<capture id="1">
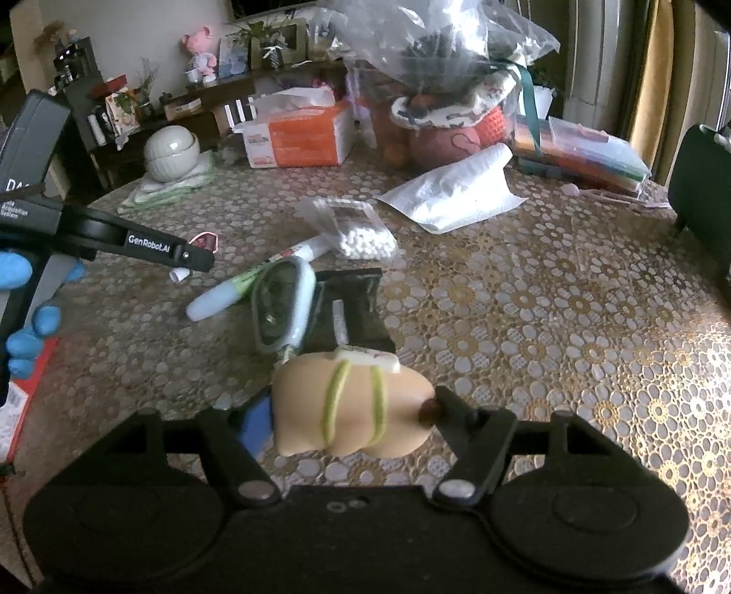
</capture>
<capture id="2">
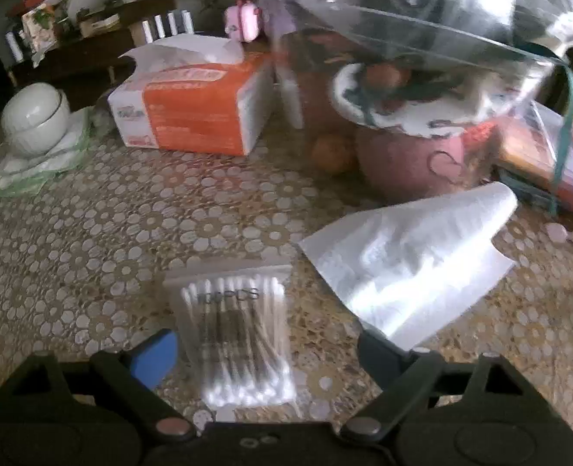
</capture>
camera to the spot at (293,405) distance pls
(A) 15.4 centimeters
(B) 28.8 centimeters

(A) 15.4 centimeters

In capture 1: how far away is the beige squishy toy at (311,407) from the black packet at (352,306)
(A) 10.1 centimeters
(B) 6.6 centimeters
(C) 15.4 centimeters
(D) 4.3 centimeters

(A) 10.1 centimeters

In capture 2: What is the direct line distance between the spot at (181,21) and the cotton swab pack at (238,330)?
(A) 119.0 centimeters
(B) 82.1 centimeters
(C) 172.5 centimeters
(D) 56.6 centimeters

(C) 172.5 centimeters

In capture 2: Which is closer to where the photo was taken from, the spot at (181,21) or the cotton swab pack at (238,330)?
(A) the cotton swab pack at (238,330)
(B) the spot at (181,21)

(A) the cotton swab pack at (238,330)

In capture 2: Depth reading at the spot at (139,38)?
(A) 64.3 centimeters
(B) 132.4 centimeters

(B) 132.4 centimeters

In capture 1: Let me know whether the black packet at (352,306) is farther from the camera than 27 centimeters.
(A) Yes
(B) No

(B) No

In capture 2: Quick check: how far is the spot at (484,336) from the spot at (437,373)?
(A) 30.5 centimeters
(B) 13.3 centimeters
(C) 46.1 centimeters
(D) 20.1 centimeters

(B) 13.3 centimeters

